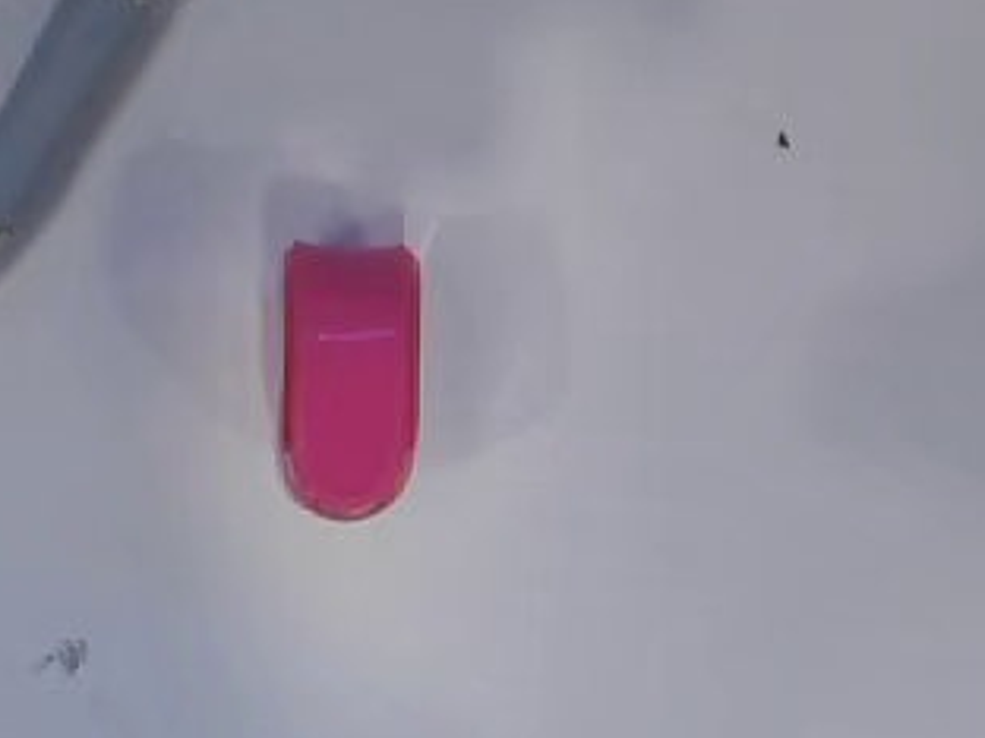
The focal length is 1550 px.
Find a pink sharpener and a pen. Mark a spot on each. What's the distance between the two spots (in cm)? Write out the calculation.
Pink sharpener: at (352, 301), depth ≈ 21.4 cm
Pen: at (108, 11), depth ≈ 22.0 cm
Difference across the image ≈ 5.4 cm
Depth difference = 22.0 - 21.4 = 0.6 cm
Distance = √(difference across the image² + depth difference²) = √(5.4² + 0.6²) = 5.4 cm
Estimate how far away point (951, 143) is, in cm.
23.6
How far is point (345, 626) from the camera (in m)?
0.26
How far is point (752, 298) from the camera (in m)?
0.24
